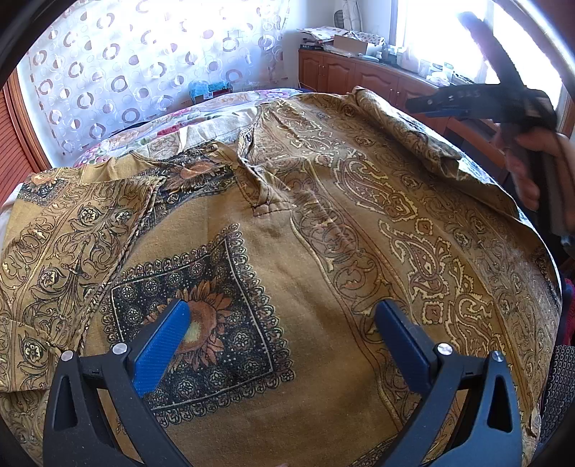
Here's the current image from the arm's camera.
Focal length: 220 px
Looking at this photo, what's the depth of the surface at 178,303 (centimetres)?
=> Maybe 9.8 cm.
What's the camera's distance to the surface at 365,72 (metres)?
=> Roughly 1.086 m from the viewpoint.
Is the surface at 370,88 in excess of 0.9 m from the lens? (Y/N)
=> Y
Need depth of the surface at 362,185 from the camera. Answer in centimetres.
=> The surface at 362,185 sits about 16.7 cm away.
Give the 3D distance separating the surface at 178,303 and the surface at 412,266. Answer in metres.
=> That's roughly 0.138 m.
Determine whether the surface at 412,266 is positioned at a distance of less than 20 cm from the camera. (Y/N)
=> Y
